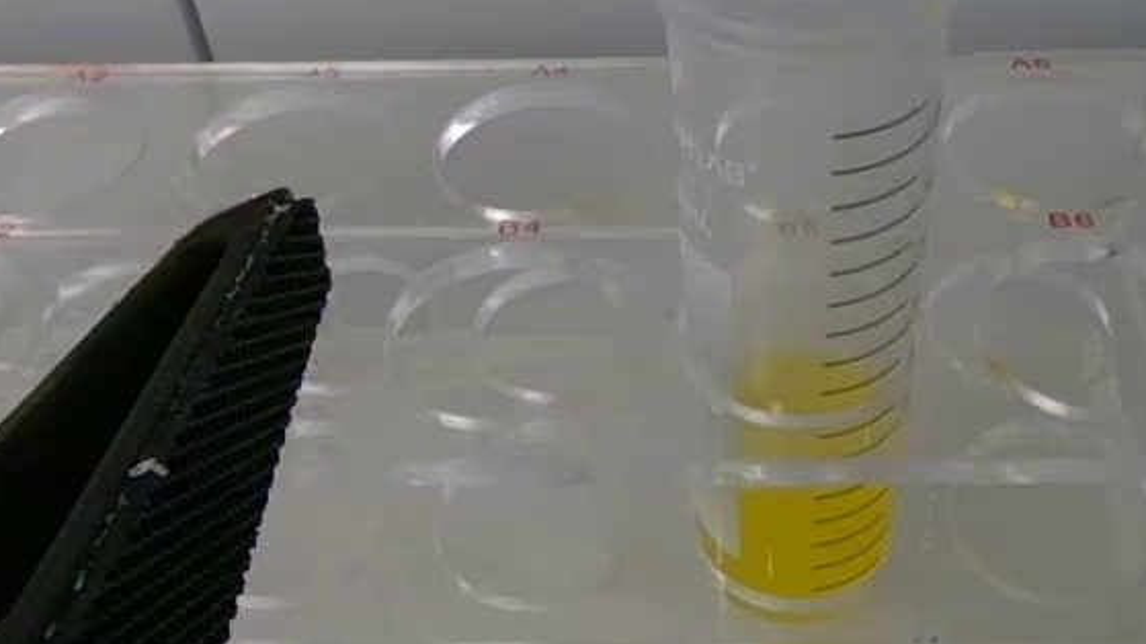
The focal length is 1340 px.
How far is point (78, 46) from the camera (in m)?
0.34
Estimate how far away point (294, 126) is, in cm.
20.3
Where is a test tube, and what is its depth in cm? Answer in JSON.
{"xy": [816, 60], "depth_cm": 12.4}
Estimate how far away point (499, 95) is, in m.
0.20
